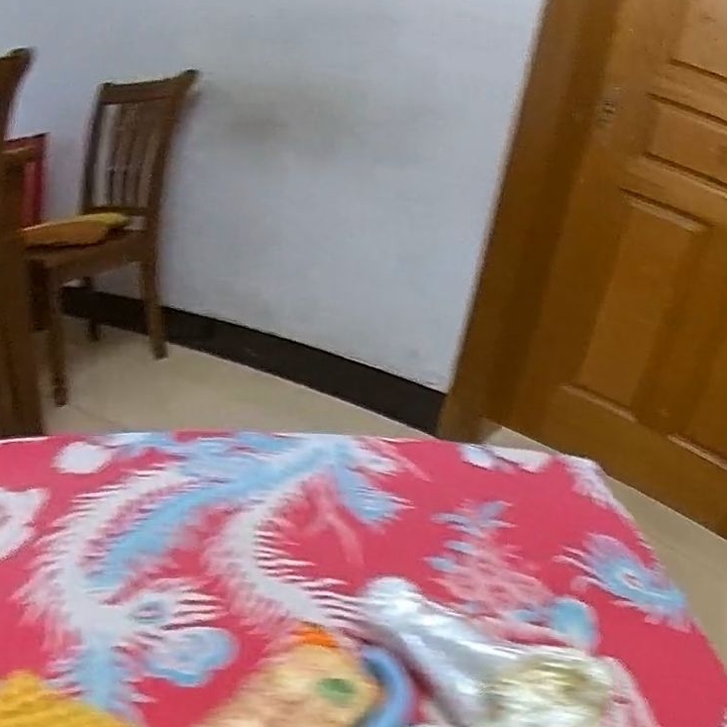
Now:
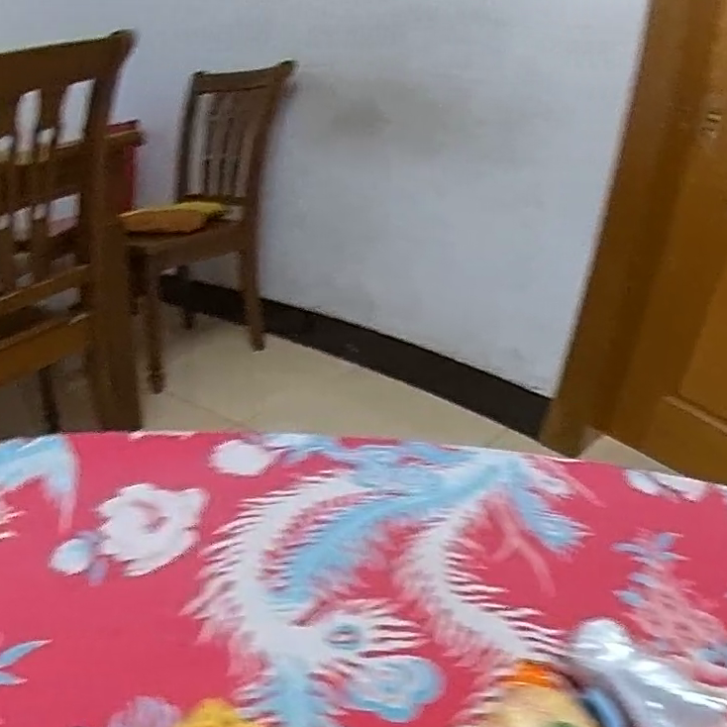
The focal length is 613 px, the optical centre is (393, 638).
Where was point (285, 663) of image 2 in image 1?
[94, 638]
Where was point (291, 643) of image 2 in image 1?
[101, 620]
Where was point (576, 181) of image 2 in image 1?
[468, 177]
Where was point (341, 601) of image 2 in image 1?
[150, 581]
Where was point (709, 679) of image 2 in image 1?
[521, 638]
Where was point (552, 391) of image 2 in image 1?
[446, 386]
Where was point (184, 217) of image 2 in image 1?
[88, 229]
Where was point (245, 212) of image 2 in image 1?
[146, 222]
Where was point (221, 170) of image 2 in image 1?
[124, 181]
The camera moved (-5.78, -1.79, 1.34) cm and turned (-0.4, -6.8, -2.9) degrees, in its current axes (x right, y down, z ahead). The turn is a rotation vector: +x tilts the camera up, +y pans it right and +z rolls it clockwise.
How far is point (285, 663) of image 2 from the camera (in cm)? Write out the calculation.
In image 1: (94, 638)
Lens distortion: too large to triangulate
Depth by eye ~ 25.0 cm
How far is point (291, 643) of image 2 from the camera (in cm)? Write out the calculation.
In image 1: (101, 620)
Lens distortion: too large to triangulate
Depth by eye ~ 25.7 cm
